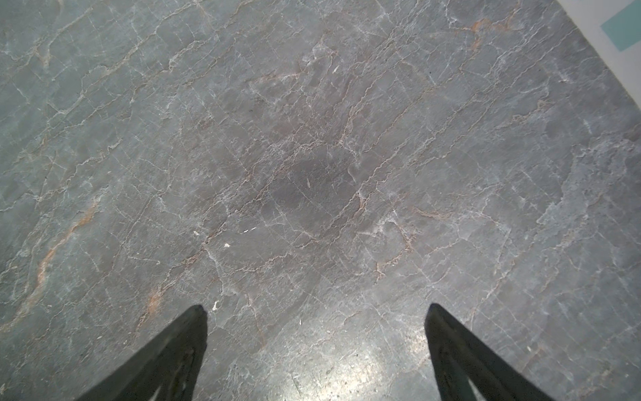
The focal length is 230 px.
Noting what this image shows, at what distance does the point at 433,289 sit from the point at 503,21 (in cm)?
22.5

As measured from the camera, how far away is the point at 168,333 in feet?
0.247

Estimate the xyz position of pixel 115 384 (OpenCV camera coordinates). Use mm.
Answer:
(-48, 40, 54)

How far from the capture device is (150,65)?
0.705 ft

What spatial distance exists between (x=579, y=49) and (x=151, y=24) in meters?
0.393

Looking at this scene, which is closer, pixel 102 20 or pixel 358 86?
pixel 358 86

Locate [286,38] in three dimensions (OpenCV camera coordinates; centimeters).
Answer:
(-3.2, -14.3, 20.9)

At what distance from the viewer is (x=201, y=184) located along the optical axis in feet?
0.662

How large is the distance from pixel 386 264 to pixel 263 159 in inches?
5.23

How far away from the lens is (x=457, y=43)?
0.651 ft

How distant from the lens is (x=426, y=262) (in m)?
0.185

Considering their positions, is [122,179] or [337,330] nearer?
[337,330]

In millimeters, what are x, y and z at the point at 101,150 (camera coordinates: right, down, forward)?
(-209, -44, 211)

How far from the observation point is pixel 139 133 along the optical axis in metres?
0.210

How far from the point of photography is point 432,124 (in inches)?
7.63

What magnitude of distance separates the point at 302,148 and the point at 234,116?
7.0 centimetres

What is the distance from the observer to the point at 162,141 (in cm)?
20.7

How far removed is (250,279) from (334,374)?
0.096m

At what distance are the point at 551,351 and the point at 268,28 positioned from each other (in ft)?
1.116

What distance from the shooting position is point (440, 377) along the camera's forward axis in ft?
0.292
